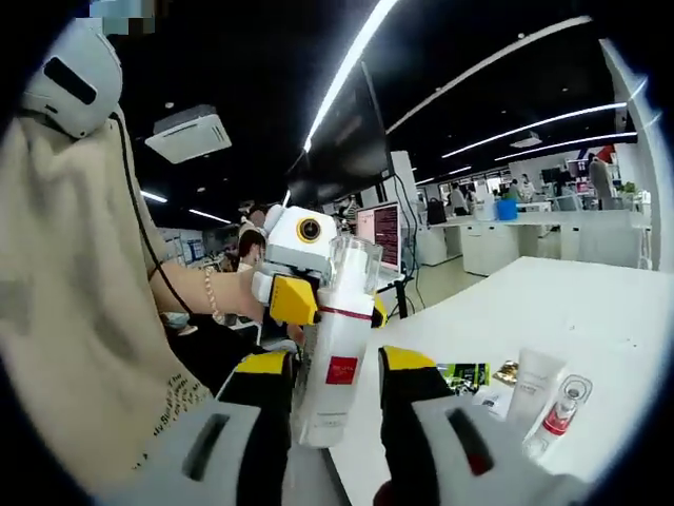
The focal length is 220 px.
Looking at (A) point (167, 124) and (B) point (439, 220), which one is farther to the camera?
(B) point (439, 220)

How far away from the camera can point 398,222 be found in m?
0.657

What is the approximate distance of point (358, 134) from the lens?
0.570 metres

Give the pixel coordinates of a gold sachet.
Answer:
[509,372]

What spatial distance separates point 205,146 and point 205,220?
303.4 cm

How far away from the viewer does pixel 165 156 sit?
7.029 ft

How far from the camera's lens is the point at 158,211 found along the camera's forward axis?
3.803 meters

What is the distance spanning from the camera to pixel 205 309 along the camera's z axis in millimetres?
276

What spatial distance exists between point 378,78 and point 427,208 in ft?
7.230

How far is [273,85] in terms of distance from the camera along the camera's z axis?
1.883 meters

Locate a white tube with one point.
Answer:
(532, 382)

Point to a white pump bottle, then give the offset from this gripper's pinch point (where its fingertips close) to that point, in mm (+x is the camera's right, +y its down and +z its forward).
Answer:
(336, 354), offset (-11, -7, -31)

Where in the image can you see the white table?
(600, 306)

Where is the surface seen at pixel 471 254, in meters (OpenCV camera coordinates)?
(1.843, 0.039, 2.607)

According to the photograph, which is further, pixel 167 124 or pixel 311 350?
pixel 167 124

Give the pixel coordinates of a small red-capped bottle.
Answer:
[558, 411]

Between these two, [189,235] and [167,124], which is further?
[189,235]

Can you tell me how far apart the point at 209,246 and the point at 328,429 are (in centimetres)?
559.3

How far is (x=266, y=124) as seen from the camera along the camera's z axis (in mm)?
2603

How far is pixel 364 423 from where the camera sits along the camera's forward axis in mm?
299

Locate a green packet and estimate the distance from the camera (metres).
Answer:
(459, 375), 0.341 metres

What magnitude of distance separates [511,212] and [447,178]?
10.619ft

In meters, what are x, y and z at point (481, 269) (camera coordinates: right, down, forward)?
(1.903, 0.229, 2.426)
